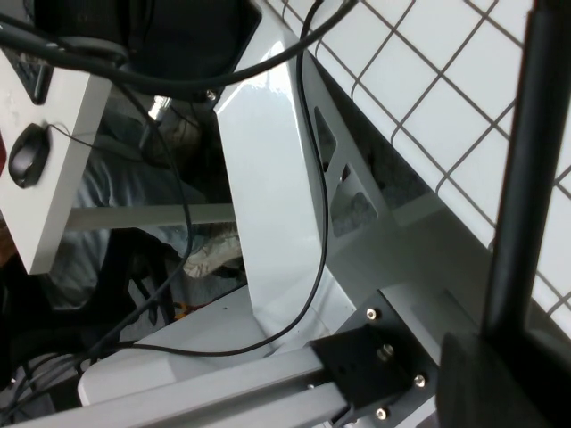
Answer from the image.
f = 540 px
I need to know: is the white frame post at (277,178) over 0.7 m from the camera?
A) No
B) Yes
A
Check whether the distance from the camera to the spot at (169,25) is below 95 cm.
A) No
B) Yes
B
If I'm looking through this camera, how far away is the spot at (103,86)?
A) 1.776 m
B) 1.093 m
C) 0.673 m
C
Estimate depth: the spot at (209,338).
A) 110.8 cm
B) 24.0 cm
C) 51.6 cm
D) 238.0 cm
C
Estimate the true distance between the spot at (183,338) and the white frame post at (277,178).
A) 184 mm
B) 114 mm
A
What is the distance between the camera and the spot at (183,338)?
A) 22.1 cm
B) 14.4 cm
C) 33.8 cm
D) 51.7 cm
D
